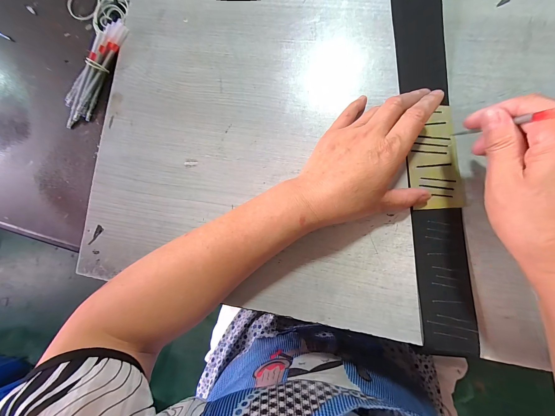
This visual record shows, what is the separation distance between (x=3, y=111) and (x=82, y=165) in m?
0.13

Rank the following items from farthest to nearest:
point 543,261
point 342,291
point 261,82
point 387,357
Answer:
1. point 387,357
2. point 261,82
3. point 342,291
4. point 543,261

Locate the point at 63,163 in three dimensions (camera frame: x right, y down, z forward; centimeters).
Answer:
(-26.6, -5.6, 30.0)

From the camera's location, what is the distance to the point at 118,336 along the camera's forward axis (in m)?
0.20

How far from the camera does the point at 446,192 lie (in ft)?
0.83

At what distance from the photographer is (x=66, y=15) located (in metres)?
0.32

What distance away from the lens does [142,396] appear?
181mm

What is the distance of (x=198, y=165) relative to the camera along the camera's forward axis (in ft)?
0.94

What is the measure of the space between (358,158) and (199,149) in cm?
18.1

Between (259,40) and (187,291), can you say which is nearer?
(187,291)

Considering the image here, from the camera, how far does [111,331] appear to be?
196 mm

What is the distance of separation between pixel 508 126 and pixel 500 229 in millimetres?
79

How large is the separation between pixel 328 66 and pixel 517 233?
0.24 m

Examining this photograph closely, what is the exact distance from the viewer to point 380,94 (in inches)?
10.63

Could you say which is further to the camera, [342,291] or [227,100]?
[227,100]

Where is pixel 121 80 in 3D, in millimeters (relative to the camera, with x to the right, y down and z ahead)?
(-193, -159, 298)

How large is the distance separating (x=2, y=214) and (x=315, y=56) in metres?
0.43

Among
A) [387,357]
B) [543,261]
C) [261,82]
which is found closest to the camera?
[543,261]

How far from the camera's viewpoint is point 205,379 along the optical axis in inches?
15.66

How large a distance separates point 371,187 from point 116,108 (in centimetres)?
31.3

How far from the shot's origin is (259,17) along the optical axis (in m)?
0.29

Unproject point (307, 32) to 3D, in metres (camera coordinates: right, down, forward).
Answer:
(0.035, -0.205, 0.281)

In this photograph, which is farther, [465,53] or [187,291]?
[465,53]
